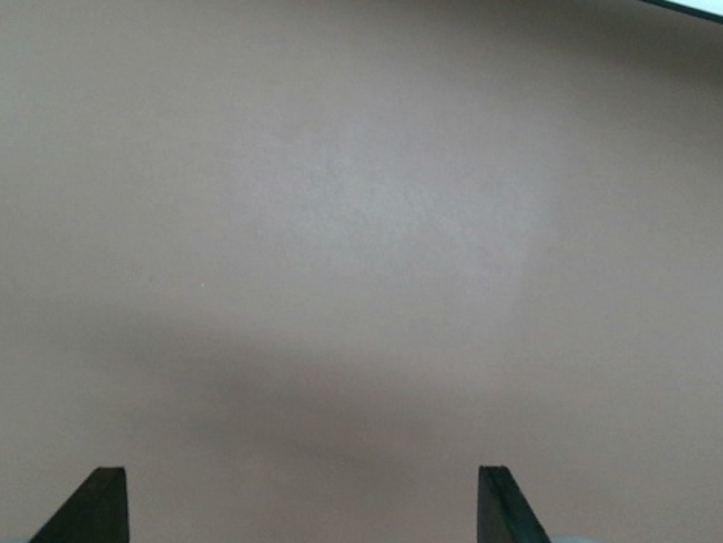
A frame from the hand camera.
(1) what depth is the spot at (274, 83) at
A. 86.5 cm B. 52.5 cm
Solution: B
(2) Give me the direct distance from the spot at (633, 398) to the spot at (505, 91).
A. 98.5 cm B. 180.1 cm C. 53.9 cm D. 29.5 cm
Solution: D
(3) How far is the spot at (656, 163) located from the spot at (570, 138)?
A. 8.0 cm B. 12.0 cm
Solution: A
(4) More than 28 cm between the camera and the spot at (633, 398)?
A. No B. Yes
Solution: B
